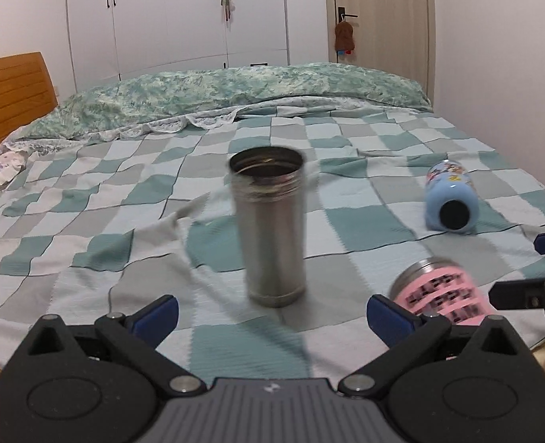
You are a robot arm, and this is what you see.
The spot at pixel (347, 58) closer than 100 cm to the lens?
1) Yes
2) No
2
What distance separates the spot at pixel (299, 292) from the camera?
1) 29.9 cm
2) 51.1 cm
1
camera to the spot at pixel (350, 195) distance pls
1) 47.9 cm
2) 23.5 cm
1
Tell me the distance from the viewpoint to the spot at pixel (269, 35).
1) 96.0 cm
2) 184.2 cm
2
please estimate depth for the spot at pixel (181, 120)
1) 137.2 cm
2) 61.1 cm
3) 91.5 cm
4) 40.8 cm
3
